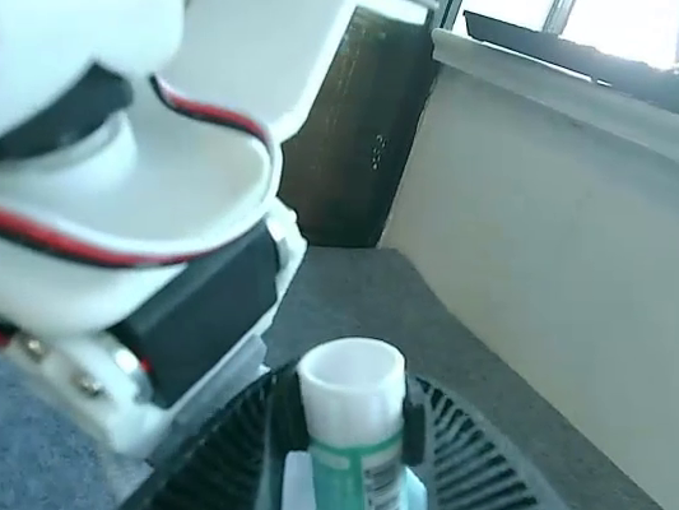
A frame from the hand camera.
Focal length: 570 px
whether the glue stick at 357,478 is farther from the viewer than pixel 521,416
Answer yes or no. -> no
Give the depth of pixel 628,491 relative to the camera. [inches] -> Maybe 17.0 inches.
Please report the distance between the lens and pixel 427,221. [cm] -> Somewhere near 68.0 centimeters.
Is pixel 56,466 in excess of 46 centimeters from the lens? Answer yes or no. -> no
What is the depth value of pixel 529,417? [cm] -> Estimated at 49.0 centimeters.
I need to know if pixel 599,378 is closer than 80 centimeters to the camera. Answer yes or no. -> yes
